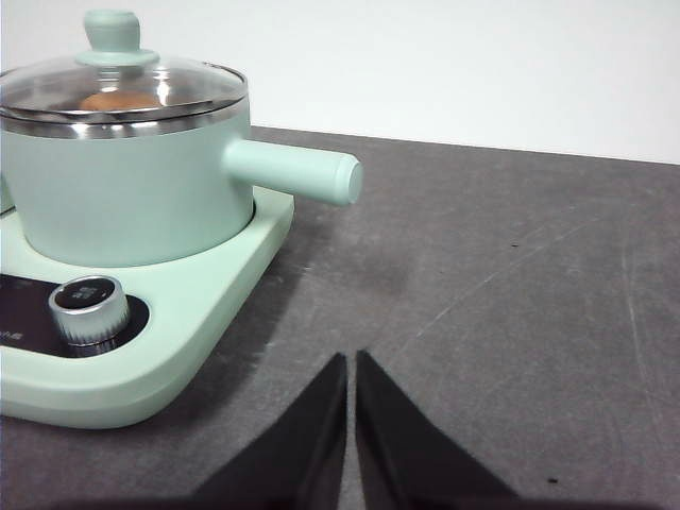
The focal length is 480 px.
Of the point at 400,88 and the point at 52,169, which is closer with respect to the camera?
the point at 52,169

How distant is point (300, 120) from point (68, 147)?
52.1 centimetres

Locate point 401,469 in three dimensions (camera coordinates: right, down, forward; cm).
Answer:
(0.8, 3.2, 7.2)

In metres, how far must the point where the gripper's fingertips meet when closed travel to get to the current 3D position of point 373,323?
0.223

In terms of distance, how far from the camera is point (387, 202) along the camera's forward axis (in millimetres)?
526

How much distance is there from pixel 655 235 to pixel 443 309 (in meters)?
0.271

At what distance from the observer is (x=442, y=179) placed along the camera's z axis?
593mm

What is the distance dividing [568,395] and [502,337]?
5.9cm

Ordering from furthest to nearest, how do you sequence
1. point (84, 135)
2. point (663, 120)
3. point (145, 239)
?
1. point (663, 120)
2. point (145, 239)
3. point (84, 135)

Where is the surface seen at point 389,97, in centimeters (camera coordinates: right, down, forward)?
(6.0, -23.0, 70.6)

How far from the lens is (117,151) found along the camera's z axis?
0.257 m

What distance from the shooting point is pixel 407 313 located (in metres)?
0.355

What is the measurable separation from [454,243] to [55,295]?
32.6 cm

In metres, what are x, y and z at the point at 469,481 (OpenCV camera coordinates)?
(0.017, 0.033, 0.069)

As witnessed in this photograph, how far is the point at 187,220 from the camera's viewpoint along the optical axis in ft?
0.968

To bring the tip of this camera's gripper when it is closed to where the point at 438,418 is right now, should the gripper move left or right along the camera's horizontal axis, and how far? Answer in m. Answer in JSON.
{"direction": "right", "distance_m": 0.050}

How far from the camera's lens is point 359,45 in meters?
0.680

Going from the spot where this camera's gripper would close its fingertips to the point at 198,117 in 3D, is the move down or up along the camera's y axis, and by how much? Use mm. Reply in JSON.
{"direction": "up", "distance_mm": 107}

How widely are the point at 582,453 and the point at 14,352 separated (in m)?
0.291

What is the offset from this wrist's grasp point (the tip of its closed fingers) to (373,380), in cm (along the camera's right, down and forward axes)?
(0.4, -0.2, -2.0)

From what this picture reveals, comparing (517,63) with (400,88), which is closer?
(517,63)

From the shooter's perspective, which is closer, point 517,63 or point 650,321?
point 650,321

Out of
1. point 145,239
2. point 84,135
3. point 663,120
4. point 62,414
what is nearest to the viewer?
point 62,414

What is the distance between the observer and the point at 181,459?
9.61 inches

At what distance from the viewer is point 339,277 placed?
393mm

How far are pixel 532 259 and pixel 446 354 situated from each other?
161mm

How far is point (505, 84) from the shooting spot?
0.670 metres
